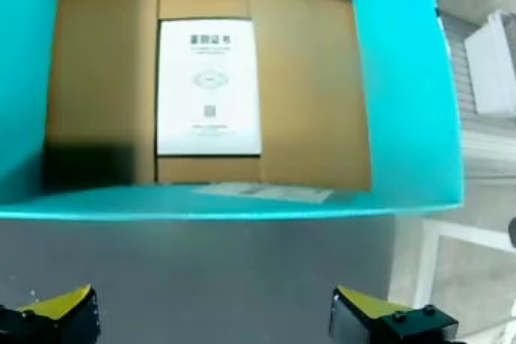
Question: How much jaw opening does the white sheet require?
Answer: 111mm

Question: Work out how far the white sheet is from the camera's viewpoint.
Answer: 347mm

